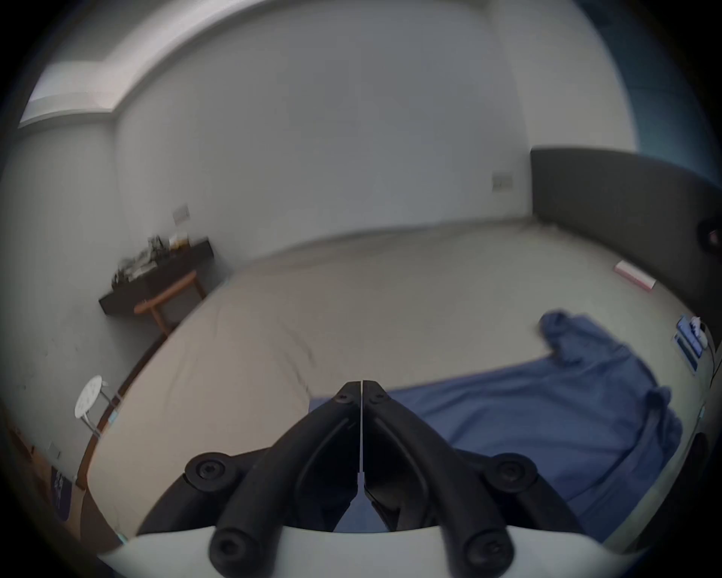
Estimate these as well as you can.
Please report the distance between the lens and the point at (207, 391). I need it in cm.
36.8 cm

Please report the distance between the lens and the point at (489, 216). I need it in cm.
119.5 cm

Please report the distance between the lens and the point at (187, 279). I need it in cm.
90.0 cm

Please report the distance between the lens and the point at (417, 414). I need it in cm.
28.1 cm

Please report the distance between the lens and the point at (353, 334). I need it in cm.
48.1 cm

